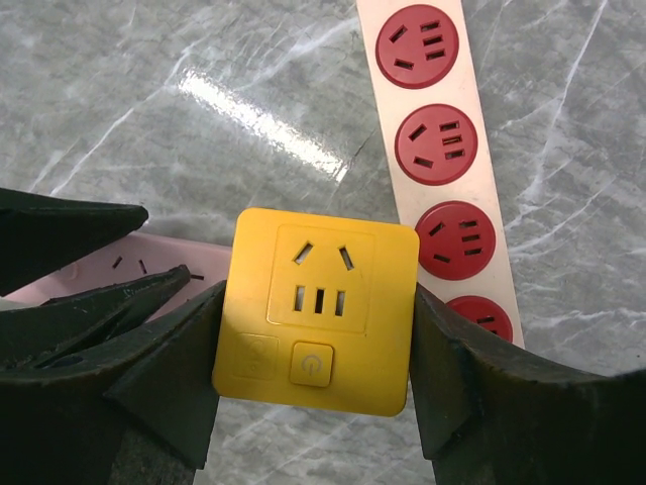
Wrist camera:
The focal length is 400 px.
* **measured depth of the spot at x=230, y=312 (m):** 0.121
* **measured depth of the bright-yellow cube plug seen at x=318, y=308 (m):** 0.124
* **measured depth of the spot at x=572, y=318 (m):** 0.213
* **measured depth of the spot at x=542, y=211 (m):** 0.211
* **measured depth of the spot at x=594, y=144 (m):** 0.207
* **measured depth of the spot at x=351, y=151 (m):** 0.215
